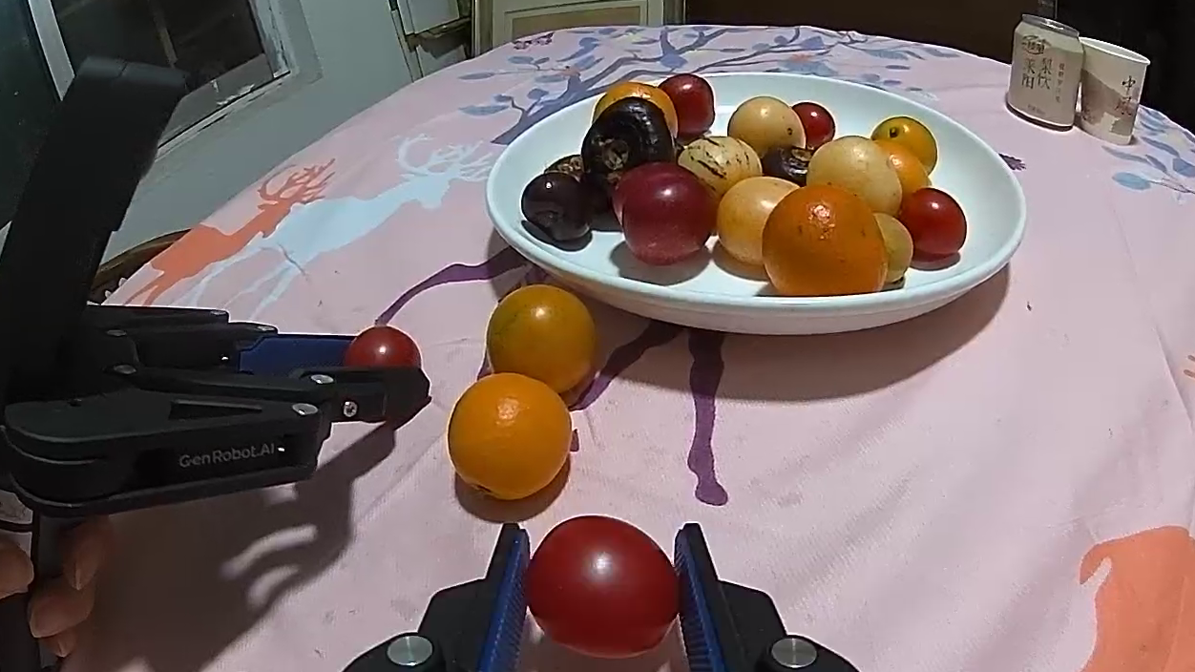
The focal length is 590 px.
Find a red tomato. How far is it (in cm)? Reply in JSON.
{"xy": [599, 588], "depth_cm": 10.6}
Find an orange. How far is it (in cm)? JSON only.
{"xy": [510, 425], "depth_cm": 16.0}
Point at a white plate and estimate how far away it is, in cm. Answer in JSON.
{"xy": [701, 296], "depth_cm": 17.3}
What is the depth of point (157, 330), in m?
0.16
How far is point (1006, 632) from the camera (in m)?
0.11
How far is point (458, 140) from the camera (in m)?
0.41
